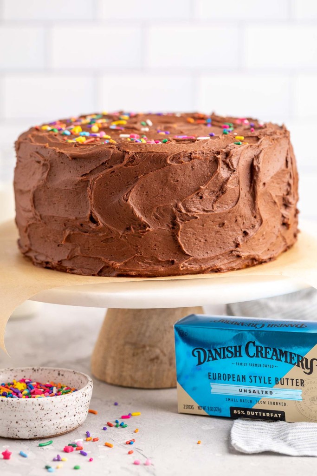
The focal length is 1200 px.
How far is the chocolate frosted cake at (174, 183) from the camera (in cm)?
94.6
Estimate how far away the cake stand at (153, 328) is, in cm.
100.0
